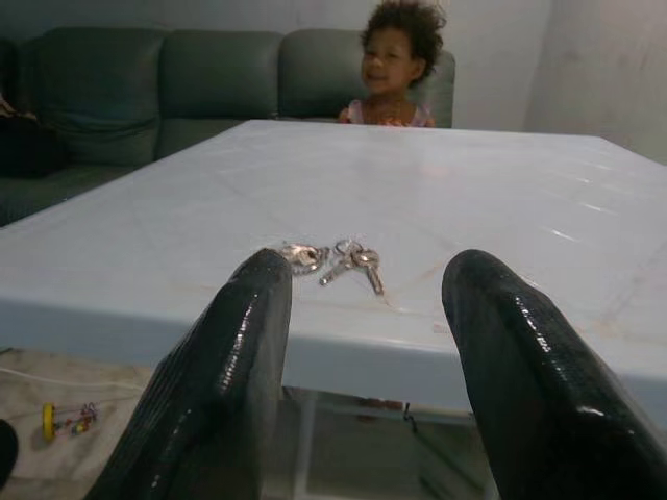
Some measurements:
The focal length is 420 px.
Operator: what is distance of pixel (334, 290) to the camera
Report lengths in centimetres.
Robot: 28.4 centimetres
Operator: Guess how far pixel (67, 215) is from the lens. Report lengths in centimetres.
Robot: 39.4 centimetres
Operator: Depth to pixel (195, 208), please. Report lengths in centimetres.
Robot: 42.2 centimetres
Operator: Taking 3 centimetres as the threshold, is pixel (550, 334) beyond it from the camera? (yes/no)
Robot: yes
